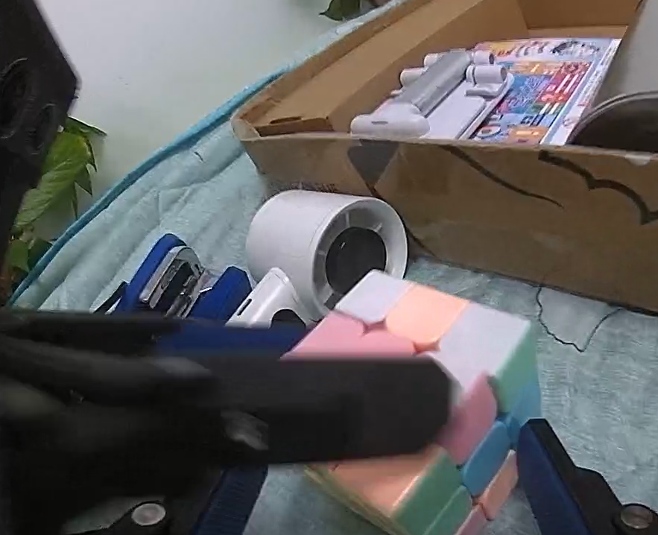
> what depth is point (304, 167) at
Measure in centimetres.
22.6 cm
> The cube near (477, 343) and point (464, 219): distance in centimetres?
7.7 cm
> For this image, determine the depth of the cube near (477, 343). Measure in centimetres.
10.1 cm
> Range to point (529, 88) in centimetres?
21.9 cm
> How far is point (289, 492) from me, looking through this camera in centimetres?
15.1 cm
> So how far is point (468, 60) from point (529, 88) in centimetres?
4.1 cm
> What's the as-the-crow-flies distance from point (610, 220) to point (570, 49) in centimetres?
18.5 cm
